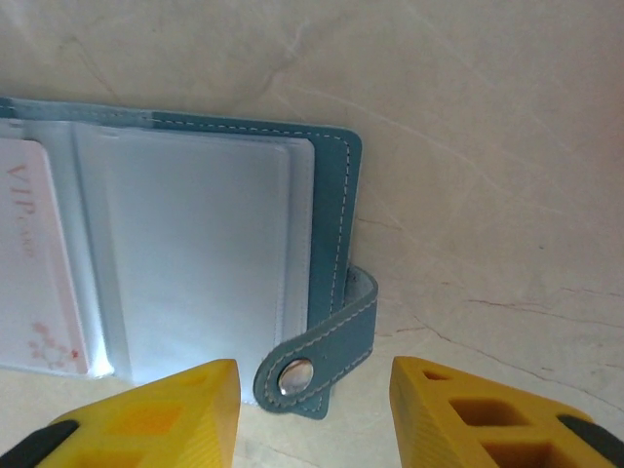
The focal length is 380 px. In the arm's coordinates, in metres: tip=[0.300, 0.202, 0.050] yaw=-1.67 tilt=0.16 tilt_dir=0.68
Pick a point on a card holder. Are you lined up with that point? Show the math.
Card holder: pixel (336, 331)
Where the gripper would land: (314, 371)
Offset right in the image ≈ 0.004 m
Offset up in the image ≈ 0.006 m
Image right, in the arm's axes = (cos(yaw), sin(yaw)) = (cos(-1.67), sin(-1.67)) = (-0.099, -0.995)
Image up, in the arm's axes = (-sin(yaw), cos(yaw)) = (0.995, -0.099)
Move = offset right * image right + offset up * image up = 0.004 * (-0.099, -0.995) + 0.006 * (0.995, -0.099) = (0.006, -0.005) m
Target = tip + move = (0.300, 0.202) + (0.006, -0.005) = (0.306, 0.197) m
Distance to move = sqrt(0.006^2 + (-0.005)^2) = 0.008 m
Lined up (within 0.02 m)? 0.008 < 0.02, so yes
